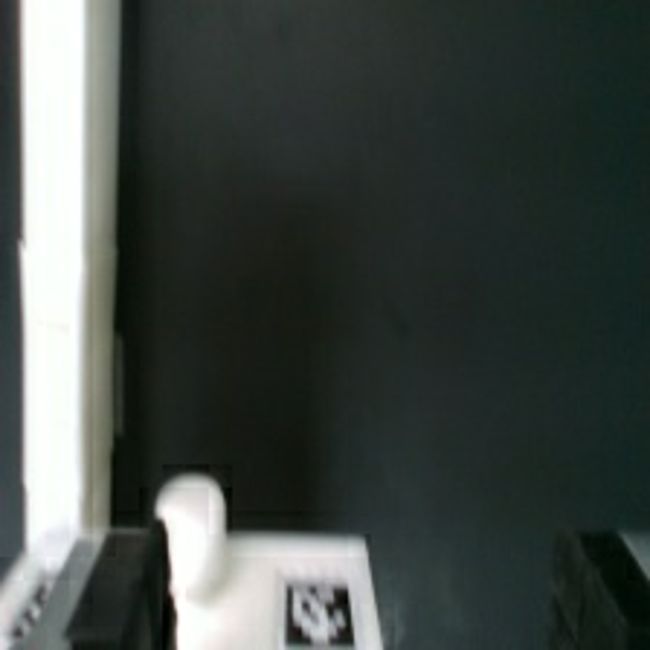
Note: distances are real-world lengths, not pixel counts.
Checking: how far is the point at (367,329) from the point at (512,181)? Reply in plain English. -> In the real scene, the point at (367,329) and the point at (512,181) are separated by 2.8 inches, point to point.
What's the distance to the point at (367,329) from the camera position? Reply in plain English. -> Looking through the camera, the point at (367,329) is about 7.9 inches away.
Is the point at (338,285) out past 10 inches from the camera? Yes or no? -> no
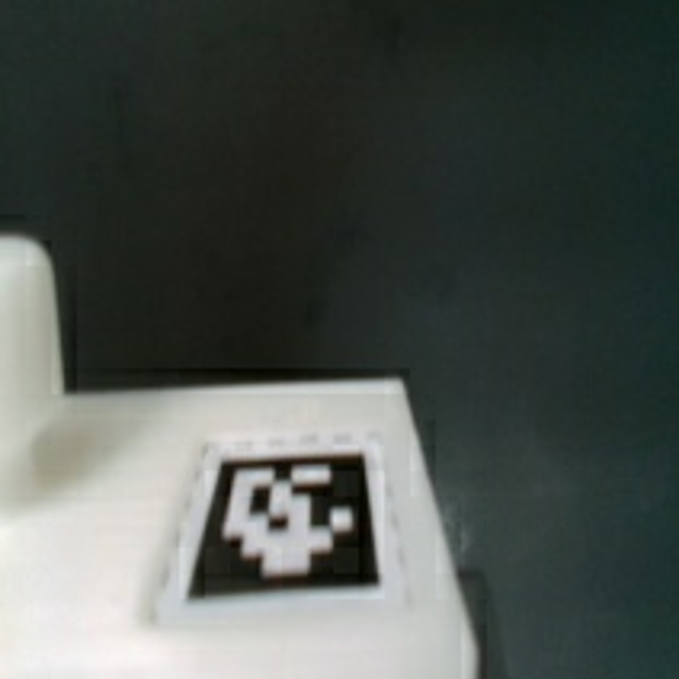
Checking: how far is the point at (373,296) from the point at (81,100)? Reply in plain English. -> In the real scene, the point at (373,296) and the point at (81,100) are separated by 3.1 inches, point to point.
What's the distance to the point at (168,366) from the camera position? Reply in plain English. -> Looking through the camera, the point at (168,366) is about 5.4 inches away.
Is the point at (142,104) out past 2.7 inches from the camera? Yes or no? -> yes
